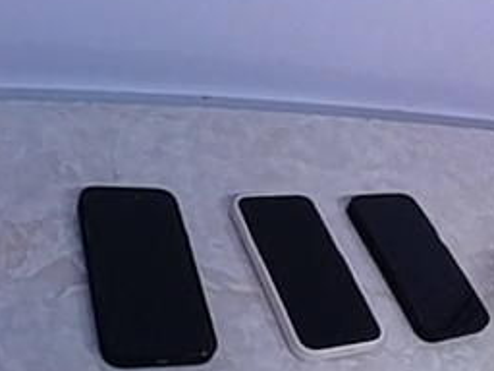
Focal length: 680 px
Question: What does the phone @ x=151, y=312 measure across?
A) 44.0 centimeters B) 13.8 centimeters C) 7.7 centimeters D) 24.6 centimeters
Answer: C

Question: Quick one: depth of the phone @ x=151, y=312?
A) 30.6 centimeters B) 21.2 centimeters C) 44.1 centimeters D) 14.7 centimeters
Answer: C

